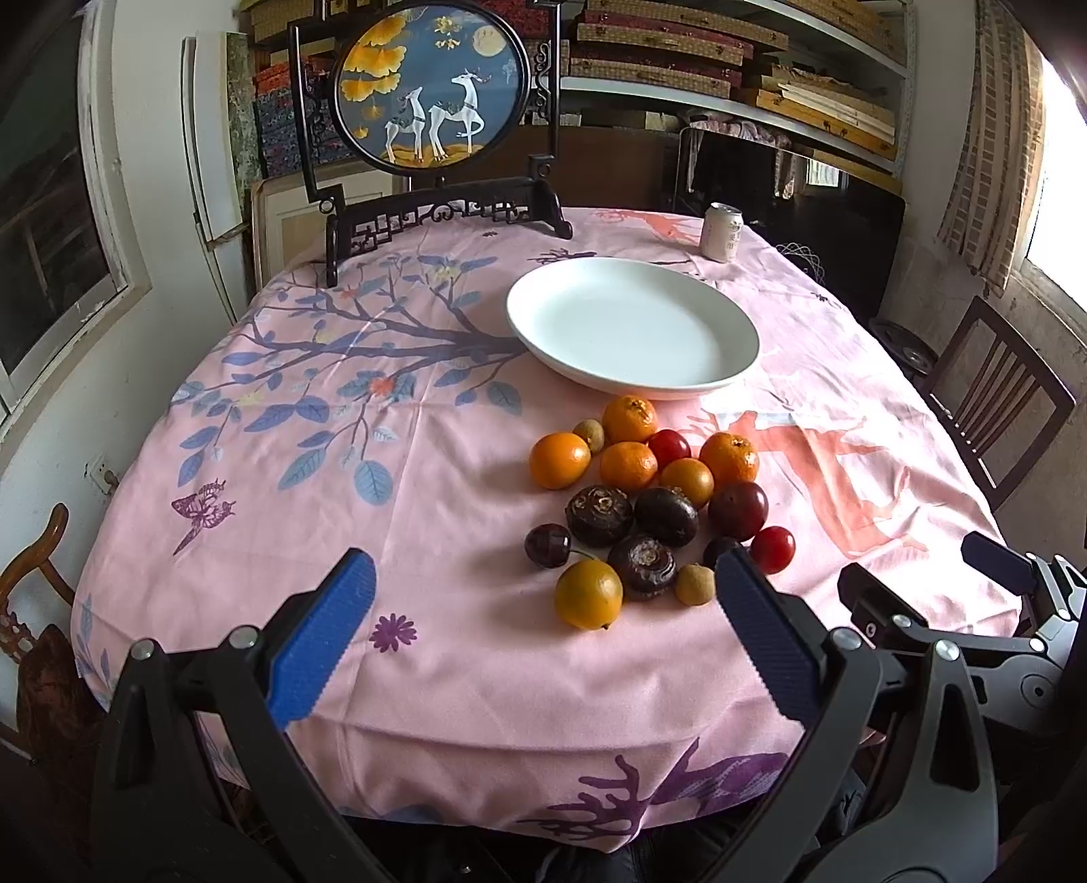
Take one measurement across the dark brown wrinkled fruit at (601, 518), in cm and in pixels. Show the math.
Actual span ≈ 3.8 cm
Opposite edges: (586, 487), (613, 542)
Apparent span = √((613 - 586)² + (542 - 487)²) = 61 px
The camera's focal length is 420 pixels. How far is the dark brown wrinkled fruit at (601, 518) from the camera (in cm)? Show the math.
Depth = focal length · actual span / apparent span = 420 · 3.8 / 61 = 26.2 cm
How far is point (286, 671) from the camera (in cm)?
6.0
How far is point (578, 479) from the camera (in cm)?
27.5
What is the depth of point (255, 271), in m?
1.22
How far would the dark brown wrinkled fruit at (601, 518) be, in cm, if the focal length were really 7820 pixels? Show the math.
Depth = focal length · actual span / apparent span = 7820 · 3.8 / 61 = 487.1 cm
